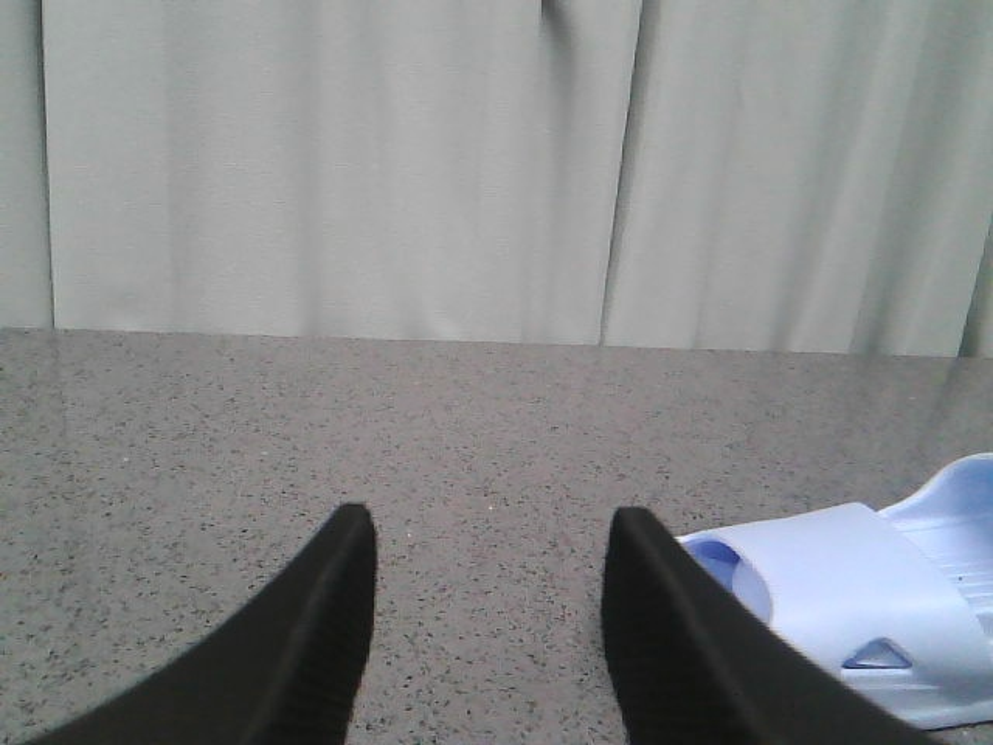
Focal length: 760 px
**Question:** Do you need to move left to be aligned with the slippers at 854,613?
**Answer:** No

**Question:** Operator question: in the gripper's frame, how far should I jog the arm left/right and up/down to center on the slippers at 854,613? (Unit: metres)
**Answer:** 0.139 right, then 0.130 down

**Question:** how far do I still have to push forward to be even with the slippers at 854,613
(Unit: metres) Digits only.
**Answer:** 0.141

